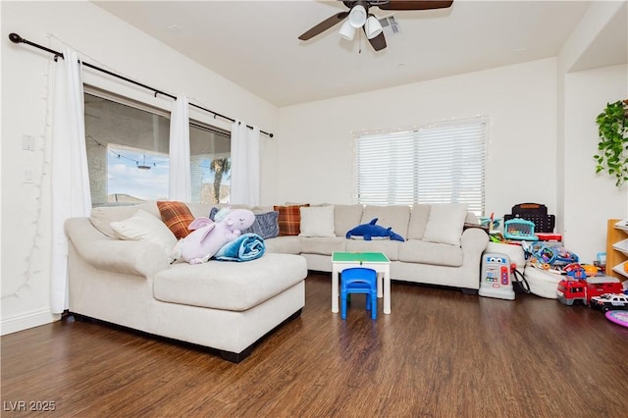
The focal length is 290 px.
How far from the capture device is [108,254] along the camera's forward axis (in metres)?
1.89

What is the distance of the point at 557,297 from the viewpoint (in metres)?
2.71

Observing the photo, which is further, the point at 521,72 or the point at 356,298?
the point at 521,72

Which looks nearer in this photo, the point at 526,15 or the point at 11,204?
the point at 11,204

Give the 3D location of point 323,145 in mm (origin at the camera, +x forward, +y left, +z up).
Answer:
(5062, -163, 1105)

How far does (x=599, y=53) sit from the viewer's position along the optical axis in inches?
111

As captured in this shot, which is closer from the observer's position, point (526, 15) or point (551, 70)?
point (526, 15)

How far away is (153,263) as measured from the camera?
1.84 meters

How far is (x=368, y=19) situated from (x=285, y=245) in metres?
2.40

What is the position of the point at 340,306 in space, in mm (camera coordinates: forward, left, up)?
(2578, -231, -868)

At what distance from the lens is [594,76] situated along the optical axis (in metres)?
3.17

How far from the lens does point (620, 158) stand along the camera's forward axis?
3.06 meters

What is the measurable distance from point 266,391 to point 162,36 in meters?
3.52

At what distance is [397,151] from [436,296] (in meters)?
2.41

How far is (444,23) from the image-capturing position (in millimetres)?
2863

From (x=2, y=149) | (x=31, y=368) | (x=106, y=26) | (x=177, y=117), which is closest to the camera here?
(x=31, y=368)

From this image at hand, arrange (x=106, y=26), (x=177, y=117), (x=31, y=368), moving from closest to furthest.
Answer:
(x=31, y=368), (x=106, y=26), (x=177, y=117)

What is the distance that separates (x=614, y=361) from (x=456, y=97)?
136 inches

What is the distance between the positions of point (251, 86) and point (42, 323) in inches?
146

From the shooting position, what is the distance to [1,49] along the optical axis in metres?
2.05

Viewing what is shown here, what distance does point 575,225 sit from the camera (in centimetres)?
322

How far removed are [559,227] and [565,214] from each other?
0.78 feet

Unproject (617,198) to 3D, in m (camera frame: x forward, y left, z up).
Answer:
(3.10, -3.24, 0.11)
